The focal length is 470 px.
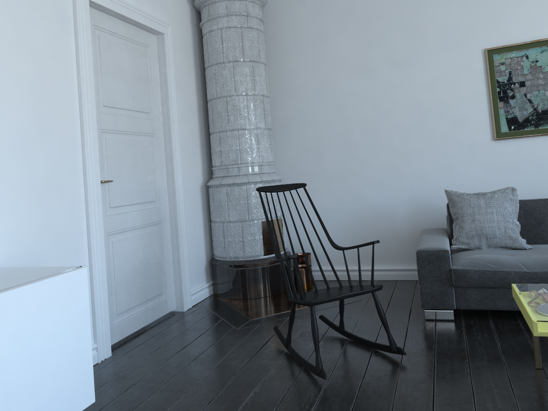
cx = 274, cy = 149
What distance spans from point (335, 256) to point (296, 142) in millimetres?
1182

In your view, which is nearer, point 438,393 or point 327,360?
point 438,393

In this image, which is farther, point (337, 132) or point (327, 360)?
point (337, 132)

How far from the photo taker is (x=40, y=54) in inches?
109

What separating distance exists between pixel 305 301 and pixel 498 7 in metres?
3.18

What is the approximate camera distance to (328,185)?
463cm

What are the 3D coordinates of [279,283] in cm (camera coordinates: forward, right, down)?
(425, 5, 121)

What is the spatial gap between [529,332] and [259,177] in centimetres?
235

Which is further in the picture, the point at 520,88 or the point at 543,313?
the point at 543,313

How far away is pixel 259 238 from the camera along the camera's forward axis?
166 inches

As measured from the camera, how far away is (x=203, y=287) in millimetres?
4263

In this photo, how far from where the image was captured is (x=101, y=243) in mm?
3057

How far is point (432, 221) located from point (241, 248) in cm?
175

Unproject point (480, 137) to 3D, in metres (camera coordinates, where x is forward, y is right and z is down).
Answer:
(4.18, 1.83, -0.10)

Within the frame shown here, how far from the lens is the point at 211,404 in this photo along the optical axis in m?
2.29

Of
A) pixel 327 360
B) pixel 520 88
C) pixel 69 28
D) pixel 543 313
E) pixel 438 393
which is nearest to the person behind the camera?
pixel 438 393

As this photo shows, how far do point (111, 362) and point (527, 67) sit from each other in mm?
3957

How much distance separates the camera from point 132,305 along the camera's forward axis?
11.2 feet

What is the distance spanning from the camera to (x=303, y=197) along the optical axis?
186 inches

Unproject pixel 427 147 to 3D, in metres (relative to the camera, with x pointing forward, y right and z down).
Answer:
(4.33, 1.41, -0.01)

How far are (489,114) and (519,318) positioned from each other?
1.79 metres

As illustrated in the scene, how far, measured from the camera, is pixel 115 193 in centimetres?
336

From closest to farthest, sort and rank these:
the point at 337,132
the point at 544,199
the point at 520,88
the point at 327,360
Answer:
the point at 327,360, the point at 544,199, the point at 520,88, the point at 337,132
